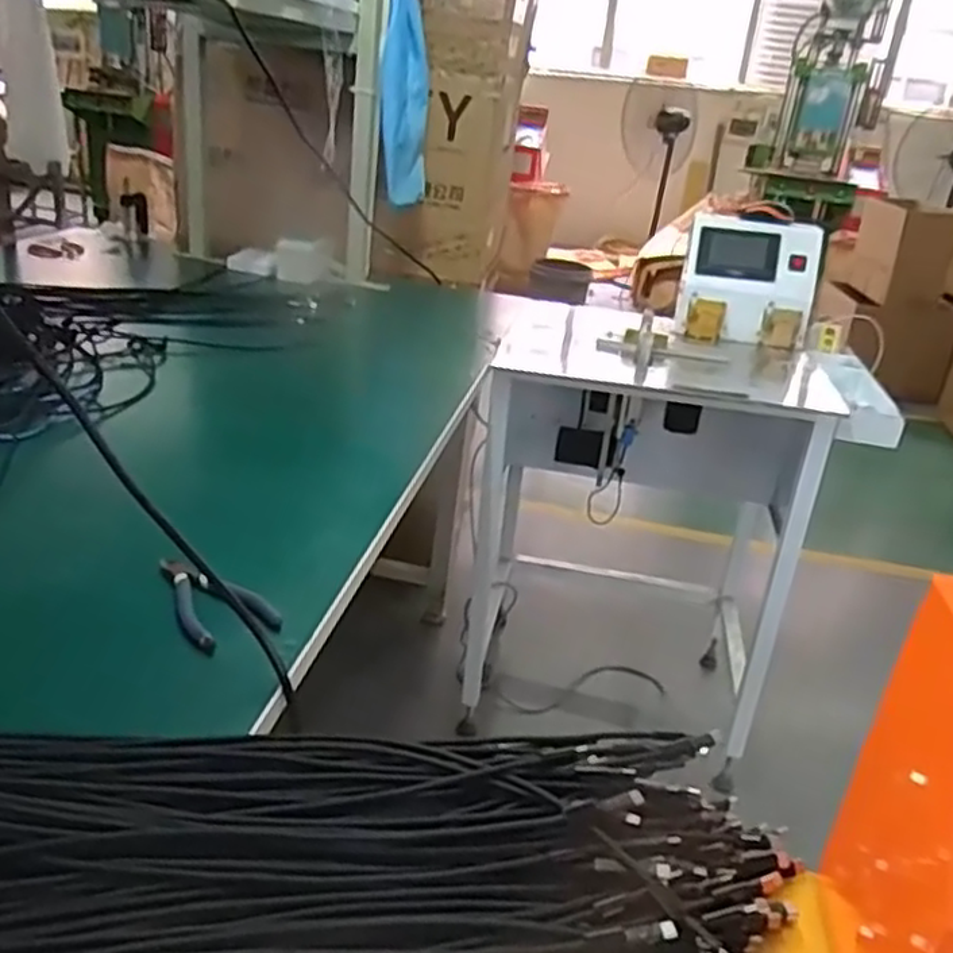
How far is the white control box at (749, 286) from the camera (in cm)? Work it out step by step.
Opposite edges: (682, 267), (816, 293)
Real span: about 24.2 cm
Span in pixels = sqrt((816 - 682)^2 + (293 - 267)^2) = 136 px
Focal length: about 830 px
Distance = focal length * real span / span in pixels = 830 * 24.2 / 136 = 147.7 cm
